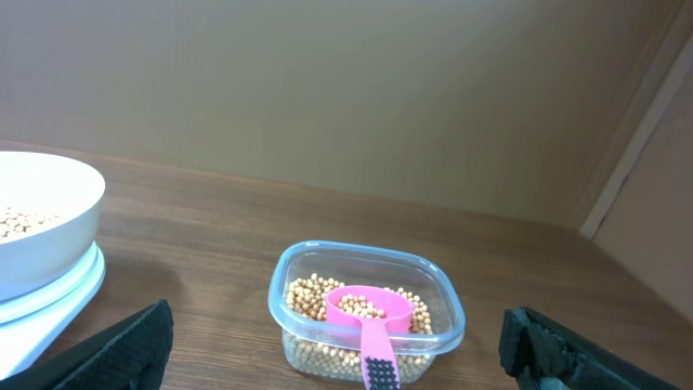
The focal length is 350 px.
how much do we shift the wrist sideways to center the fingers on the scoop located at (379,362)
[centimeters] The left/right displacement of the scoop located at (379,362) relative to the tool tip is 2.1 cm to the right.
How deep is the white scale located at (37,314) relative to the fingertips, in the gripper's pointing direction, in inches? The remaining forward travel before the fingers are even with the white scale located at (37,314) is 5.2 in.
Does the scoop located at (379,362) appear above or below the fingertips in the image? In the image, the scoop located at (379,362) is below the fingertips.
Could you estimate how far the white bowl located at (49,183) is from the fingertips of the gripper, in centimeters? The white bowl located at (49,183) is located 38.0 cm from the end effector's fingertips.
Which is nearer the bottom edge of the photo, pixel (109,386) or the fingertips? Pixel (109,386) is nearer the bottom of the photo than the fingertips.
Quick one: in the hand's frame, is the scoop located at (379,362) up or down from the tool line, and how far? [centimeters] The gripper's vertical error to the scoop located at (379,362), expressed in its own frame, is 10.7 cm down.
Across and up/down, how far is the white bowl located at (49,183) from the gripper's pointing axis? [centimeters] The in-plane displacement from the gripper axis to the white bowl located at (49,183) amounts to 28.9 cm to the left and 6.0 cm down.
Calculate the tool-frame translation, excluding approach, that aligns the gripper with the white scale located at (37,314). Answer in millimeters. The in-plane displacement from the gripper axis to the white scale located at (37,314) amounts to 237 mm to the left and 125 mm down.
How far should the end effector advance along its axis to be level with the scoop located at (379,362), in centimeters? Along where the gripper points, the separation between its tips and the scoop located at (379,362) is 7.7 cm.
